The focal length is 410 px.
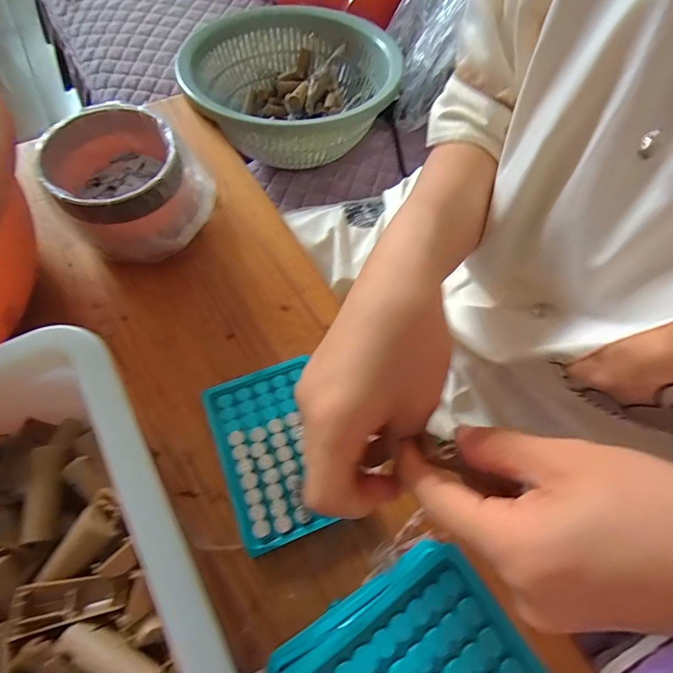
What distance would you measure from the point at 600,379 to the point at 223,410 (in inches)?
10.30

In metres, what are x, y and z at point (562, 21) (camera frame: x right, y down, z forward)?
(0.105, -0.146, 0.189)

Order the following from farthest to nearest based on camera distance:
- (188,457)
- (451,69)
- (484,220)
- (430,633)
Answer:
1. (451,69)
2. (188,457)
3. (484,220)
4. (430,633)

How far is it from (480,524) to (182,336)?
0.302 metres

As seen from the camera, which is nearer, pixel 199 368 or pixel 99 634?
pixel 99 634

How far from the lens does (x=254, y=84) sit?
0.611 metres

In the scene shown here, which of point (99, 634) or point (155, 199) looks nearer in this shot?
point (99, 634)

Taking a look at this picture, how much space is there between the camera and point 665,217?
0.563 ft

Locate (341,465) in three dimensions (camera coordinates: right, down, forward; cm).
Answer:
(0.2, 5.3, 16.6)

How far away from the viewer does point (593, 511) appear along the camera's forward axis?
0.133 meters

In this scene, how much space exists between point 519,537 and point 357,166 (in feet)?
1.764

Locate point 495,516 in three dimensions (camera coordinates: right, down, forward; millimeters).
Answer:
(57, 64, 145)

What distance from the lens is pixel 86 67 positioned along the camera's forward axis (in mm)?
679

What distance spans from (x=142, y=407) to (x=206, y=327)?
0.087 meters

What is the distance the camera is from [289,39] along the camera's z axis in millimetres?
601

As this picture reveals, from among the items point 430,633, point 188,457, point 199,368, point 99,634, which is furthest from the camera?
point 199,368

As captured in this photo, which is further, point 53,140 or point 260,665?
point 53,140

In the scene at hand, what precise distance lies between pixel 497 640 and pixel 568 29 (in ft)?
0.994

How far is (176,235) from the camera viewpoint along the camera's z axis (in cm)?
38.4

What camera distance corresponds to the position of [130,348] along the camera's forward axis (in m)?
0.362

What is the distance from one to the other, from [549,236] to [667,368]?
9.4 cm

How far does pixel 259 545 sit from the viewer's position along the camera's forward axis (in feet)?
0.948

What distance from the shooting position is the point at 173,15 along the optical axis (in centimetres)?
68.7
